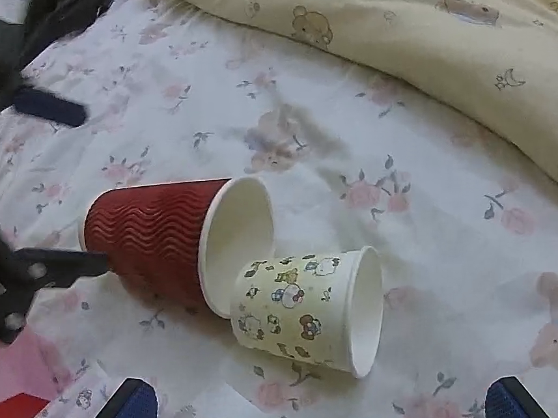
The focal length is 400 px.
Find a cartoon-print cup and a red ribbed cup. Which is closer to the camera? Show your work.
Cartoon-print cup: at (308, 306), depth ≈ 19.3 cm
Red ribbed cup: at (160, 241), depth ≈ 21.3 cm
Depths: 19.3 < 21.3
Closer: cartoon-print cup
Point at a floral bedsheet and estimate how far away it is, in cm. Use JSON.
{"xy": [467, 329], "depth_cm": 22.1}
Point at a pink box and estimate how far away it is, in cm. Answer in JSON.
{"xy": [10, 389], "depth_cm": 18.8}
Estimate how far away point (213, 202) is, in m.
0.204
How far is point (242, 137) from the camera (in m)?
0.336
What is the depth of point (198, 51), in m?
0.417
